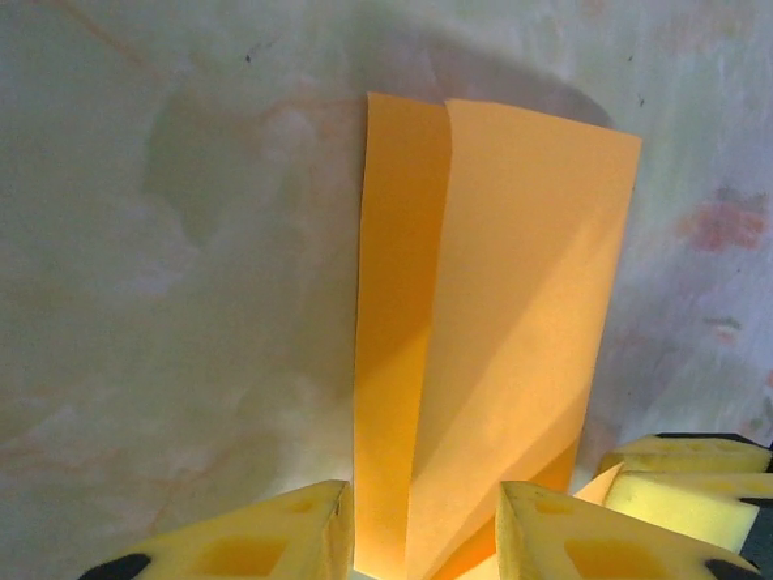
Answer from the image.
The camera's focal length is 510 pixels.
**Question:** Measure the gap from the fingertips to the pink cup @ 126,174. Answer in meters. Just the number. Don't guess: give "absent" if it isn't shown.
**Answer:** absent

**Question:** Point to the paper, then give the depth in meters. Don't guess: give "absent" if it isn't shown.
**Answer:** 522,288, 0.123 meters

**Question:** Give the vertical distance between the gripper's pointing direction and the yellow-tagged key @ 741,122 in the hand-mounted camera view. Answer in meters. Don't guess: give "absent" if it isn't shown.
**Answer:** absent

